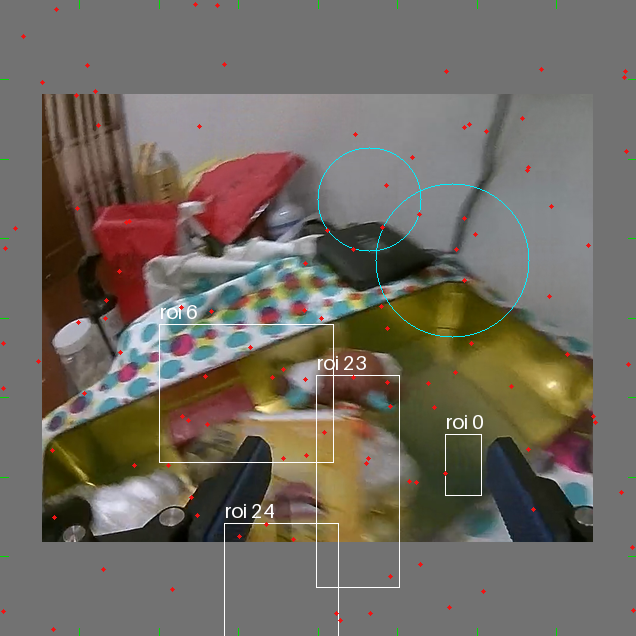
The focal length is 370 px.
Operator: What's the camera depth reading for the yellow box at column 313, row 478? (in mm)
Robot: 140
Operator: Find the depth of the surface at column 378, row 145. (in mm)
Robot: 422
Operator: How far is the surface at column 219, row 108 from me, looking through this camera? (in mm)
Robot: 747
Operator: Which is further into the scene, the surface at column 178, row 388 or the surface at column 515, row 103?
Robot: surface at column 515, row 103
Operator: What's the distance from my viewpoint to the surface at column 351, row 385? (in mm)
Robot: 197
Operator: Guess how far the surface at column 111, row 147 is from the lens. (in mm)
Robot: 2022
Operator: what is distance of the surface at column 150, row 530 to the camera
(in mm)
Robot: 66
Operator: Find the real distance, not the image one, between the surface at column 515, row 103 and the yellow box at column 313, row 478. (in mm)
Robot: 339
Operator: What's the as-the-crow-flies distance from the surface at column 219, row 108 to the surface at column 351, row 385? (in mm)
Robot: 810
